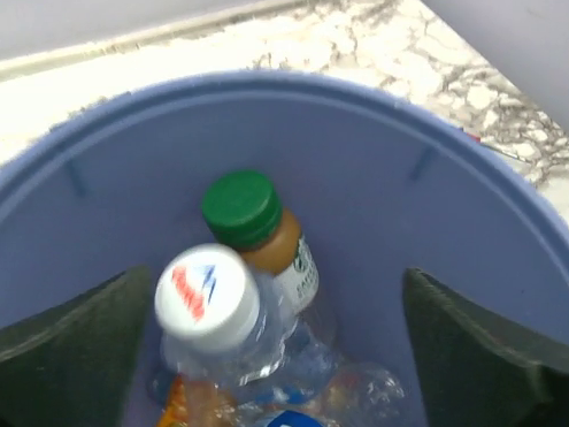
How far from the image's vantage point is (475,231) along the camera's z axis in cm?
21.5

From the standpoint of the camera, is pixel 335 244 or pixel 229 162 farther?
pixel 335 244

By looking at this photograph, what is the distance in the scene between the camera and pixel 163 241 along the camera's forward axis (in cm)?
24.7

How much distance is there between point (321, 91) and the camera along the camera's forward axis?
21.2 cm

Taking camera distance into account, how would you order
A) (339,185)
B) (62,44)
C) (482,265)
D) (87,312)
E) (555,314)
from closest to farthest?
(87,312), (555,314), (482,265), (339,185), (62,44)

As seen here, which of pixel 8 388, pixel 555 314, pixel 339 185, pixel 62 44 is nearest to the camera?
pixel 8 388

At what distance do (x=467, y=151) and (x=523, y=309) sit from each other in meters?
0.08

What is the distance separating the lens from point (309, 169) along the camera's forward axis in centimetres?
24.2

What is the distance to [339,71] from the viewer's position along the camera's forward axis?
0.64m

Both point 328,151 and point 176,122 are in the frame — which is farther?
point 328,151

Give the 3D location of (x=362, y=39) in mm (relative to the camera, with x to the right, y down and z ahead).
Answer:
(119, -263, 683)

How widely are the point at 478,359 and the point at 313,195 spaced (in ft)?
0.57

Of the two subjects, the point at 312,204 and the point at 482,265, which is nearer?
the point at 482,265

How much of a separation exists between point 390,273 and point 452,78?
494 millimetres

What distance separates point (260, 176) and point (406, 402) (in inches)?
6.42

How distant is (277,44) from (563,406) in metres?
0.65

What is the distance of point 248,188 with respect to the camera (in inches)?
9.02

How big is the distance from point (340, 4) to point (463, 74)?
0.23 m

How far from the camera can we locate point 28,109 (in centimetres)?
53.0

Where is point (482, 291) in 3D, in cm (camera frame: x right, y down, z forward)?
(9.8, 3.9, 22.0)

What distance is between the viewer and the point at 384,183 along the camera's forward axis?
0.24 m

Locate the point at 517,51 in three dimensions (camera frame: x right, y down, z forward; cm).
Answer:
(36.4, -25.3, 69.1)

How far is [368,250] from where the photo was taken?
0.886 feet
